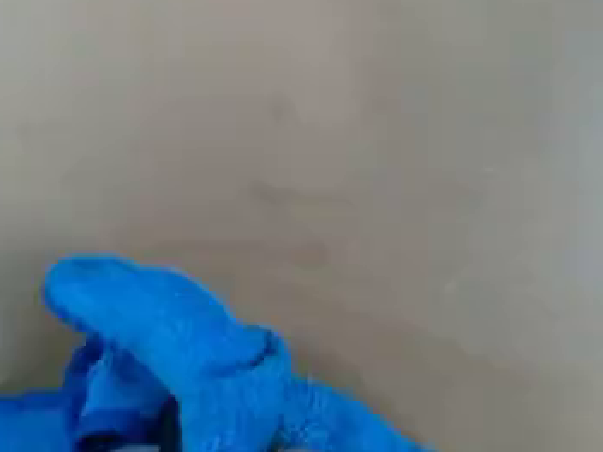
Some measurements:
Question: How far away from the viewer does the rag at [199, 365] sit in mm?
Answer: 121 millimeters.

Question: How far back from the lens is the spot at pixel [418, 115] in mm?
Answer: 195 millimeters.

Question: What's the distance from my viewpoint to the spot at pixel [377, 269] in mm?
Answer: 196 millimeters.

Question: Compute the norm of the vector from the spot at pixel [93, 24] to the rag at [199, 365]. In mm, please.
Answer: 108 millimeters.

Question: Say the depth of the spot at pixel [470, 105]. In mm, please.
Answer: 197 millimeters.

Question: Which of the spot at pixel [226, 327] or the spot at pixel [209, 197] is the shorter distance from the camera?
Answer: The spot at pixel [226, 327].

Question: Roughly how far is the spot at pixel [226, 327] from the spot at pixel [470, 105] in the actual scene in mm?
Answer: 108 millimeters.

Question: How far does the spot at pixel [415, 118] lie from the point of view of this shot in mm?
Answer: 195 millimeters.

